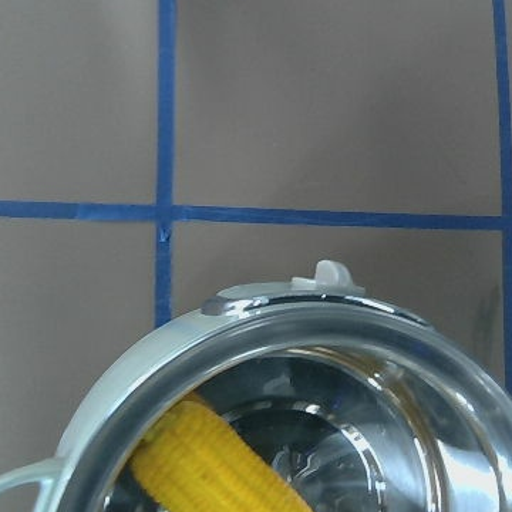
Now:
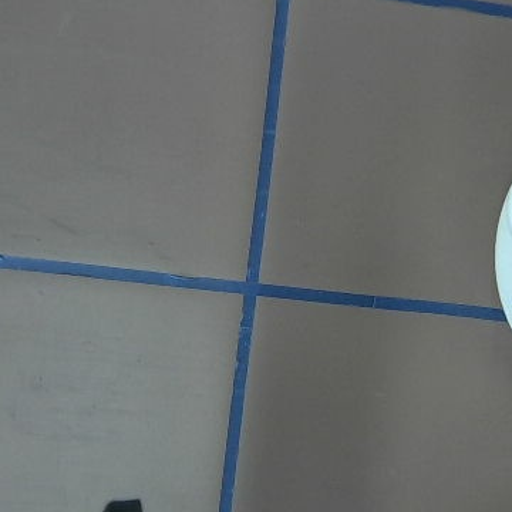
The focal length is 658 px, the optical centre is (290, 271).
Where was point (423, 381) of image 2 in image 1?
out of view
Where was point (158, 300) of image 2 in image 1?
out of view
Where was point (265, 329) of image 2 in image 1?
out of view
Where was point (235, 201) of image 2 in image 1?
out of view
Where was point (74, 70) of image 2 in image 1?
out of view
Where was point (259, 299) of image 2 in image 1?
out of view
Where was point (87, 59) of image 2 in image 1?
out of view
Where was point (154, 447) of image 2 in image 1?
out of view
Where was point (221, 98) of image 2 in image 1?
out of view
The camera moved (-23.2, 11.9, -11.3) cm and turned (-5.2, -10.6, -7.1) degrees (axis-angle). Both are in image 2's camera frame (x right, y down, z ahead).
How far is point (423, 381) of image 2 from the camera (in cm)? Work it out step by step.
Same point in image 1: out of view, so can't triangulate
Depth ≈ 52.4 cm
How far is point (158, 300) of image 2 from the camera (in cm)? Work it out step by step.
Same point in image 1: out of view, so can't triangulate
Depth ≈ 50.5 cm
